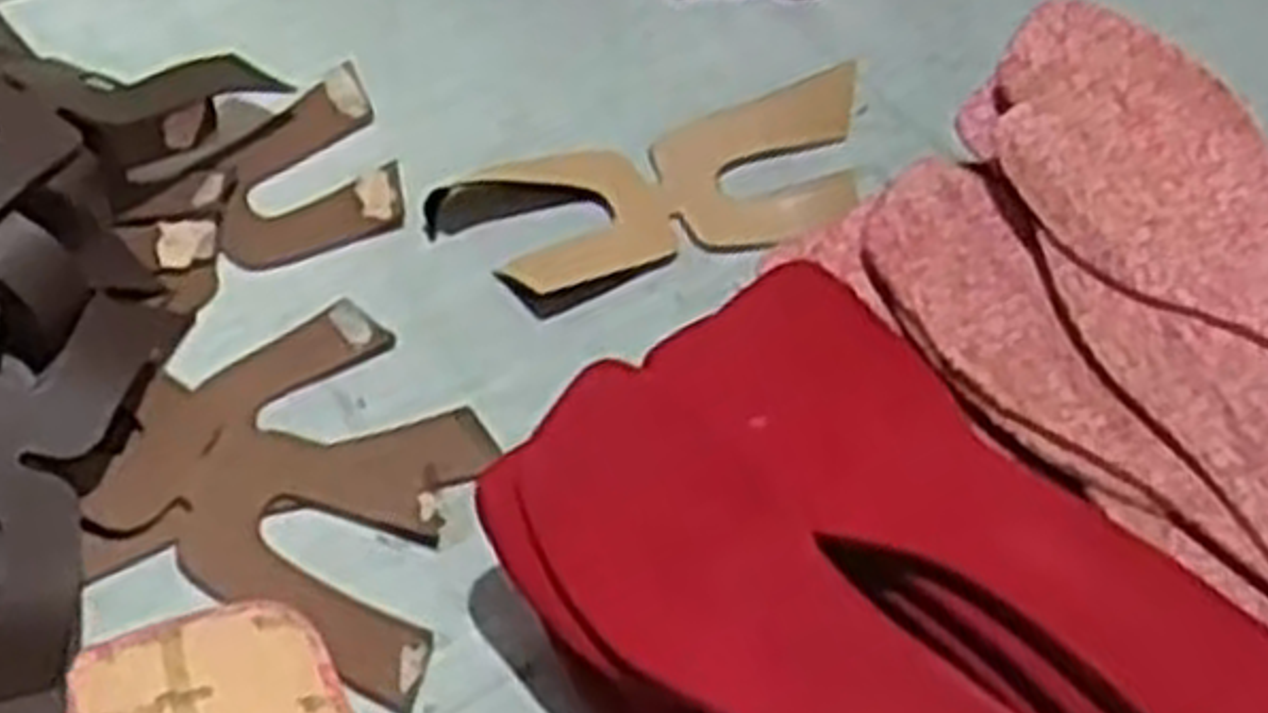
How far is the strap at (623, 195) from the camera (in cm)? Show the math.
Opposite edges: (428, 236), (853, 113)
True span: about 19.6 cm
Span in the image = sqrt((853 - 428)^2 + (236 - 113)^2) = 442 px
Focal length: about 1630 px
Distance from the camera = focal length * true span / span in the image = 1630 * 19.6 / 442 = 72.3 cm
